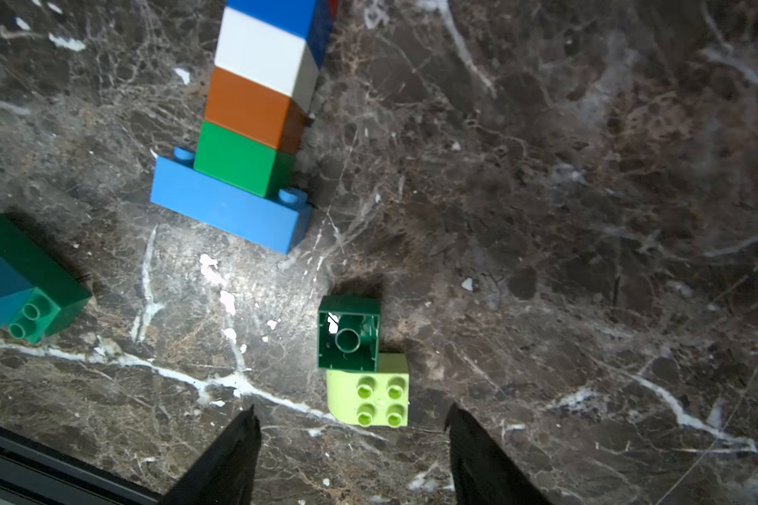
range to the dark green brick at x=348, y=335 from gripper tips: 2.3 in
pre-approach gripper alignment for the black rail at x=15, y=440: 9.6 in to the left / 4.4 in down
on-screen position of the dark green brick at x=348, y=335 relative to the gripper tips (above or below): above
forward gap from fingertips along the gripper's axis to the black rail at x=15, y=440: 2.5 in
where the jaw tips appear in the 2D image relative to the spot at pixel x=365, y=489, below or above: above
